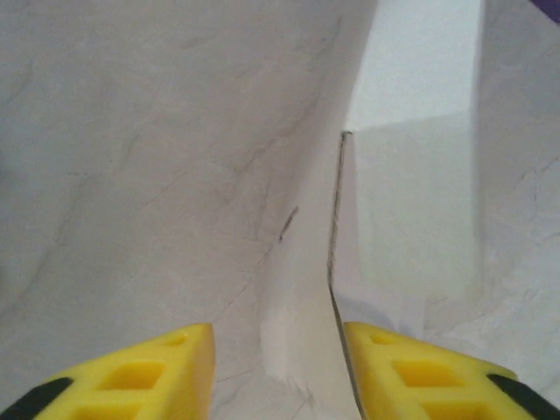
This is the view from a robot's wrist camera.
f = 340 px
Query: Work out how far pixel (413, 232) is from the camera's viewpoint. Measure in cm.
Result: about 6.4 centimeters
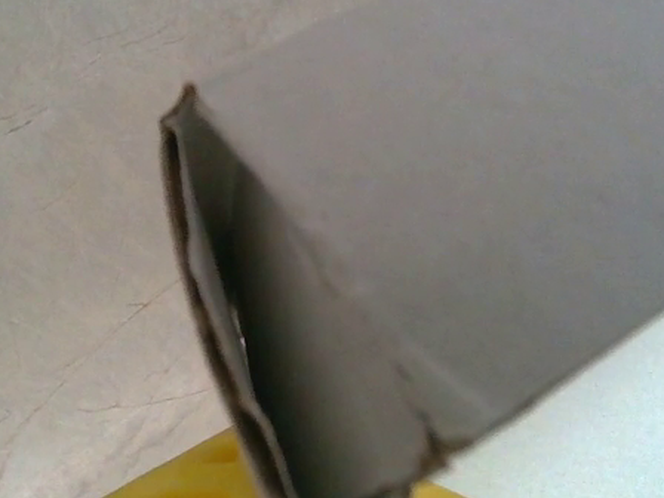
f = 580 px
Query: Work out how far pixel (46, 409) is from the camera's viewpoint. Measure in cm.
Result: about 19.5 centimeters
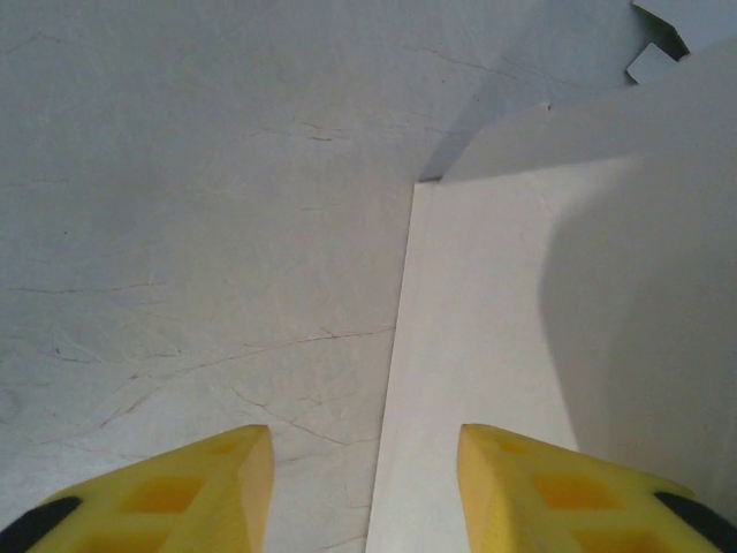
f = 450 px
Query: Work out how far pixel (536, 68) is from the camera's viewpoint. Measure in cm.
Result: about 22.1 centimeters
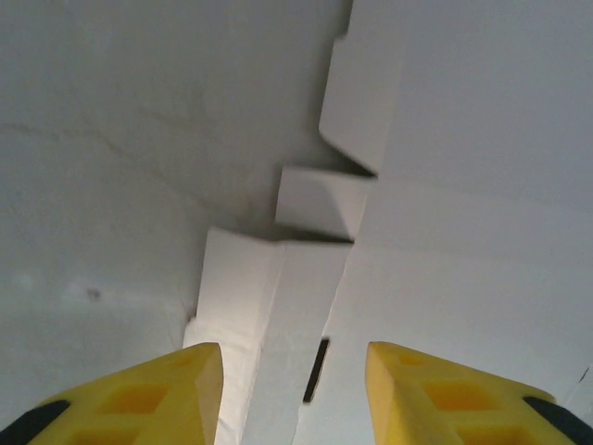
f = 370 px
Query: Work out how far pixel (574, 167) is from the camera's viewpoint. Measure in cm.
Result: about 18.8 centimeters
